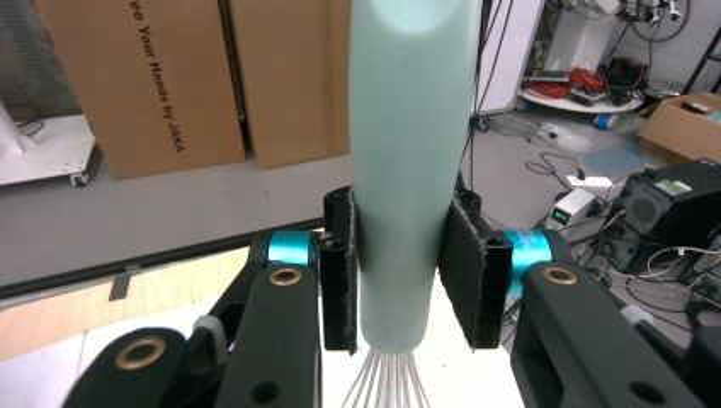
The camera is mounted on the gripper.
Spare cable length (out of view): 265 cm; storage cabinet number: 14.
- What's the z-distance of the spot at pixel x=679, y=237 from the camera? Answer in a sentence.
- The spot at pixel x=679, y=237 has a depth from the camera of 134 cm.
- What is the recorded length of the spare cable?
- The recorded length of the spare cable is 265 cm.
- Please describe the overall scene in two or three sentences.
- A black two-fingered gripper with blue accents holds a whisk by its pale green handle, with the metal wires pointing downward over a light-coloured work surface. Behind it, large cardboard panels stand on a grey floor. To the right, the floor is cluttered with cables, electronic equipment and an open cardboard box.
- Distance of the spot at pixel x=204, y=72 from the lens? Answer in a sentence.
- The depth of the spot at pixel x=204, y=72 is 164 cm.
- Taking depth into account, what's the distance between the spot at pixel x=665, y=374 and the handle at x=408, y=170? Answer in a sentence.
- The Euclidean distance from the spot at pixel x=665, y=374 to the handle at x=408, y=170 measures 5 cm.
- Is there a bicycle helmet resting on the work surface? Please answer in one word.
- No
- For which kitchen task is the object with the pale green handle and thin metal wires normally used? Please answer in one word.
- Whisking
